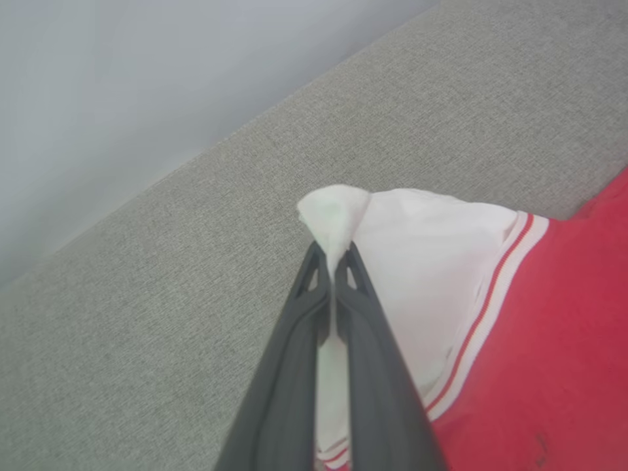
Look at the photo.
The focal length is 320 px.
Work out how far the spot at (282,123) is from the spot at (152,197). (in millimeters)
113 mm.
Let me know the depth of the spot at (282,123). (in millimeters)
250 mm.
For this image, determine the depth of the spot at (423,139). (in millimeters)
217 mm.
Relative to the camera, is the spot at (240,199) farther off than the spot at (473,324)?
Yes.
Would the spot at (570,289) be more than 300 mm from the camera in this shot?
No.
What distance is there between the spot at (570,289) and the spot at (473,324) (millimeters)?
59 mm.
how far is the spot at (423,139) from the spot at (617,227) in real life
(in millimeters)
132 mm.
